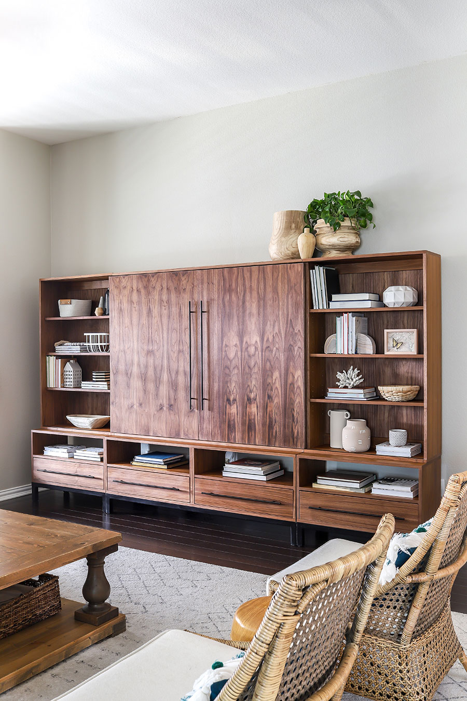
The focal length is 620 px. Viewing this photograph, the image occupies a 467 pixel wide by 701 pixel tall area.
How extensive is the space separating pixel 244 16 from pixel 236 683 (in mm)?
3334

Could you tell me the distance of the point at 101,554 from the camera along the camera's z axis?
9.12 feet

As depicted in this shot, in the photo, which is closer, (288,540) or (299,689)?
(299,689)

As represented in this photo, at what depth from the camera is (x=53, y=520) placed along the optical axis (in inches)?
123

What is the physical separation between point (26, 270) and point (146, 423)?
196cm

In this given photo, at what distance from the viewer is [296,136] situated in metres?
4.50

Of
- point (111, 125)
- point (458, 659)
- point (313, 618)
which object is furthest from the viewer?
point (111, 125)

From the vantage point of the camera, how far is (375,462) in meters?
3.73

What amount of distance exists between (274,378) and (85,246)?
2466mm

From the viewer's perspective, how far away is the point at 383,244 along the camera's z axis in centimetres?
417

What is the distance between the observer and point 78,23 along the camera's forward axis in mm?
3438

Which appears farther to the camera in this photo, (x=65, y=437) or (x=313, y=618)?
(x=65, y=437)

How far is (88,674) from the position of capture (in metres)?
2.40

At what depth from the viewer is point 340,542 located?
269 cm

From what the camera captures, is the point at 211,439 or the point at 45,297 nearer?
the point at 211,439

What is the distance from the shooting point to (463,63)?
3867mm

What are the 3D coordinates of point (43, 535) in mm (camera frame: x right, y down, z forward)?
(-882, 855, 2855)

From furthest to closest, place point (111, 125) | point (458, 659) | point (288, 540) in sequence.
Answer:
point (111, 125) → point (288, 540) → point (458, 659)

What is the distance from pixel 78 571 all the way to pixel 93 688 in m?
1.99

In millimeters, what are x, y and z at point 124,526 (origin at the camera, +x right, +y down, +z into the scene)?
(-782, 1258, 4410)

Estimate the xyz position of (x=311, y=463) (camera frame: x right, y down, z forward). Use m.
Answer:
(0.51, 0.75, 4.07)

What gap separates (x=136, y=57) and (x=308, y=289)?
1.82 m

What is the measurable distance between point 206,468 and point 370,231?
2035 mm
